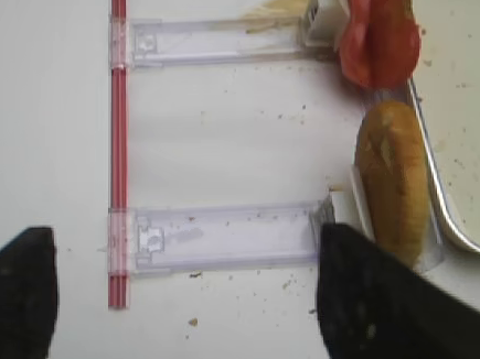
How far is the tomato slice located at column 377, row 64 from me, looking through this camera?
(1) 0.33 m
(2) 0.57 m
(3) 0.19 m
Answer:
(1) 0.33 m
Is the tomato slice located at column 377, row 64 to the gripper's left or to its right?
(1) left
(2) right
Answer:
(2) right
